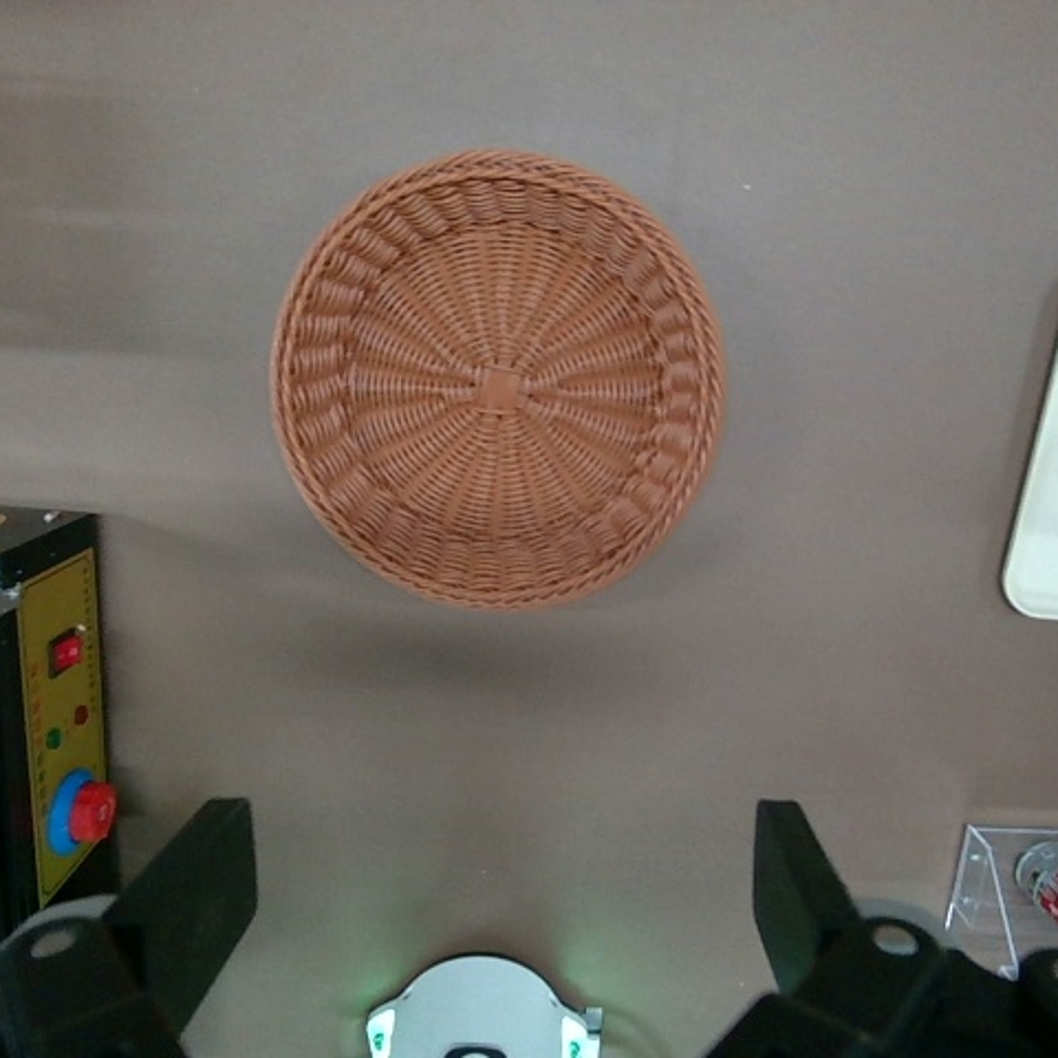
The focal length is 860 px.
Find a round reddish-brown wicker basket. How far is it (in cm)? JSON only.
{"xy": [501, 375], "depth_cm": 59.2}
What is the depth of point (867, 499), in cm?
63.7
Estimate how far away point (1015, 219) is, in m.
0.592
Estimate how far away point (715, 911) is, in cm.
71.9
